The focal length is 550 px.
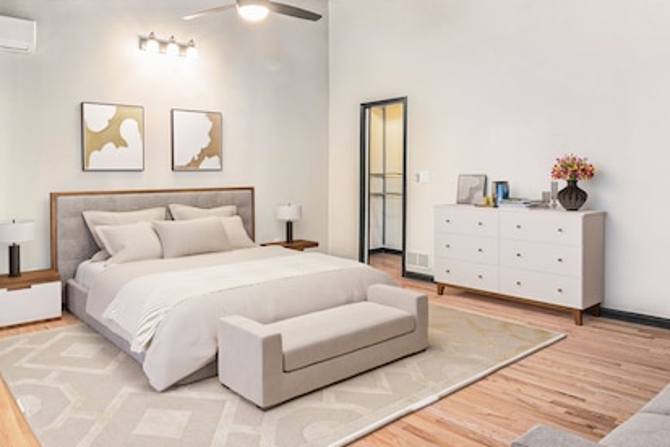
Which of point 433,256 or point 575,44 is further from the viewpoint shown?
point 433,256

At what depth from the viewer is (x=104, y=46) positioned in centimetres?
501

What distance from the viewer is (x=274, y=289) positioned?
12.1ft

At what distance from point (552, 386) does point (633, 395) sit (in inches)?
16.3

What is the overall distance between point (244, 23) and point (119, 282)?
3.47 meters

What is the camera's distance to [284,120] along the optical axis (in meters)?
6.57

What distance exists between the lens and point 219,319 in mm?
3291

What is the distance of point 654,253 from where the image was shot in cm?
455

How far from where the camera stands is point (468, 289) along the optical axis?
18.0ft

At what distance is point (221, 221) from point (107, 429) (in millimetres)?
2770

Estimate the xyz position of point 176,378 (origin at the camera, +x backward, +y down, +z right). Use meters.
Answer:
(-3.15, 0.87, -0.91)

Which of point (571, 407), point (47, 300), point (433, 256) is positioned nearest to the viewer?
point (571, 407)

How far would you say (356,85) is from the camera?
6684 millimetres

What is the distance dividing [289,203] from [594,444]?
17.8 feet

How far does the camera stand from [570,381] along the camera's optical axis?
3.46m

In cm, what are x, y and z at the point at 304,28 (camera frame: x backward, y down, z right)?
(-668, -244, -39)

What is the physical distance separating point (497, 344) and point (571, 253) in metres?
1.10

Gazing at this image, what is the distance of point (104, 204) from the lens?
16.6 feet

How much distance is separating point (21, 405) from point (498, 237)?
3913mm

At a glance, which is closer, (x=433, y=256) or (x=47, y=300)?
(x=47, y=300)

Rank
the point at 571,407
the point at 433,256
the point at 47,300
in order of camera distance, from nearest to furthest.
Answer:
1. the point at 571,407
2. the point at 47,300
3. the point at 433,256

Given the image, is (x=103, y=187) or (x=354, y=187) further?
(x=354, y=187)

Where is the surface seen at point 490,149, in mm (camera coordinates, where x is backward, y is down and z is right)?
(-5470, -739, 1529)
